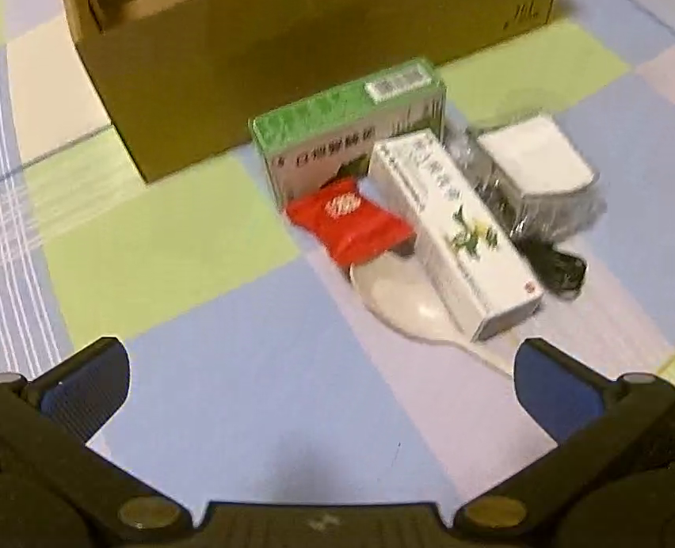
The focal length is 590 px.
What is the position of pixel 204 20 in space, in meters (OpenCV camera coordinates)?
(-0.071, -0.133, 0.286)

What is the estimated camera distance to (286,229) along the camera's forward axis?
354 millimetres

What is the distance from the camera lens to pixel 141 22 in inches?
10.59

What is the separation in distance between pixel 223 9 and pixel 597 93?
27.4 centimetres

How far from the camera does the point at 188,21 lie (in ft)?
0.925

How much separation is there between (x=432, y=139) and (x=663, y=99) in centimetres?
19.8

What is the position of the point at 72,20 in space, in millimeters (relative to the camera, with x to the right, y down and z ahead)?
(-143, -133, 273)

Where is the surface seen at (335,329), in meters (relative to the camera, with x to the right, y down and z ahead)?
(-0.001, 0.030, 0.322)

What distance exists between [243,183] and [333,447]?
0.177 m

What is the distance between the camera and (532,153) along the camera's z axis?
0.322 meters

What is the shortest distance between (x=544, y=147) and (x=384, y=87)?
10.1 cm

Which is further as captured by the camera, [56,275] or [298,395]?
[56,275]

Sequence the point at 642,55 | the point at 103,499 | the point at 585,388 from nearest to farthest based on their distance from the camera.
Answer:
1. the point at 103,499
2. the point at 585,388
3. the point at 642,55

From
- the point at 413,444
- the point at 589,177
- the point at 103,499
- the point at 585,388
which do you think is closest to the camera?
the point at 103,499

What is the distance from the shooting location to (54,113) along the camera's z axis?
41.6 cm

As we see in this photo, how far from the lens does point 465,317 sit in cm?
30.0

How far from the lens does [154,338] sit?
325 millimetres

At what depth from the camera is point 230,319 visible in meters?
0.328

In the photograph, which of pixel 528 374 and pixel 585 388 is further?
pixel 528 374

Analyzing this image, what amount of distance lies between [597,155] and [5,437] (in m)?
0.377

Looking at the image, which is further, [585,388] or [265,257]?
[265,257]

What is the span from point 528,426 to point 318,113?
20.5cm

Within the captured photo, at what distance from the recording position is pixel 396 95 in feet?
1.070
